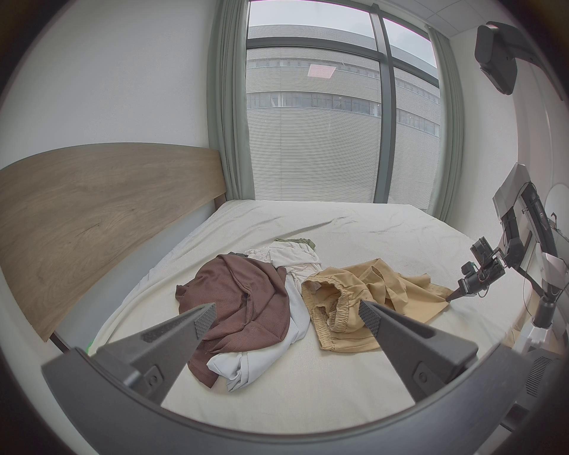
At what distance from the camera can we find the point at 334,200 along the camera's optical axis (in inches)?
61.81

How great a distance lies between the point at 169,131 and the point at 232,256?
805 mm

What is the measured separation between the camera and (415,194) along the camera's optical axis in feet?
4.66

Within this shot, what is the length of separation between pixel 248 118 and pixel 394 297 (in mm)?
1642

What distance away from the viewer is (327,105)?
1209 millimetres

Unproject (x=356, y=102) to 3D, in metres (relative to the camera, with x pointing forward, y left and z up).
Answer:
(1.187, -0.719, 1.250)

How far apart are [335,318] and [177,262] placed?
0.58 meters

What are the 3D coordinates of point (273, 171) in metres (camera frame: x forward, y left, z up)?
(1.441, 0.108, 0.539)

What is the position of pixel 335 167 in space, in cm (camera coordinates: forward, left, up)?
(144.5, -51.5, 60.7)

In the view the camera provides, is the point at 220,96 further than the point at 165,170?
Yes

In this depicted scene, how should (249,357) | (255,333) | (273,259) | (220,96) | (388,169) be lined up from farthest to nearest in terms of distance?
(388,169) > (220,96) > (273,259) > (255,333) > (249,357)

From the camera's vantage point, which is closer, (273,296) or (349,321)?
(349,321)

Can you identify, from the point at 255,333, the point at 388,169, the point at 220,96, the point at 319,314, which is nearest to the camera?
the point at 255,333

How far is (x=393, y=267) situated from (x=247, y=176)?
1.26m

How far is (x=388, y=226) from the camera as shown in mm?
873

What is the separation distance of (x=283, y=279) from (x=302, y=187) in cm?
121.7

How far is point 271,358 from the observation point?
0.23 m

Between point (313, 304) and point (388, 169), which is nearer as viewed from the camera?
point (313, 304)

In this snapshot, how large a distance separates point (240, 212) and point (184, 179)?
0.43 meters

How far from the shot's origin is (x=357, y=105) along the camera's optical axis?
3.929 ft

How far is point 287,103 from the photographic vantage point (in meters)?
1.21

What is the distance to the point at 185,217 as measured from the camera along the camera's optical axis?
802 millimetres

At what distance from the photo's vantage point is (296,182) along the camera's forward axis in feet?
4.87
